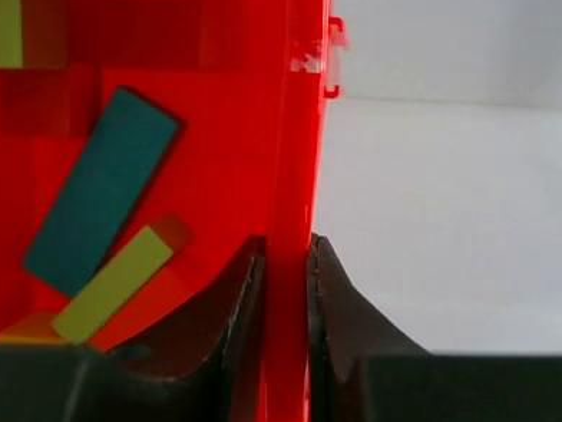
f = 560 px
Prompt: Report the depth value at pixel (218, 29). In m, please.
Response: 0.179 metres.

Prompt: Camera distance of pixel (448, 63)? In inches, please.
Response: 23.3 inches.

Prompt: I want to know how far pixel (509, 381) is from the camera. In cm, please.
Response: 3.3 centimetres.

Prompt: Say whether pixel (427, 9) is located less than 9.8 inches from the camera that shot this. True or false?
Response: False.

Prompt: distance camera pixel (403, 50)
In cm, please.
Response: 58.8 centimetres.

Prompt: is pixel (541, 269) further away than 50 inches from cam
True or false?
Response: False.

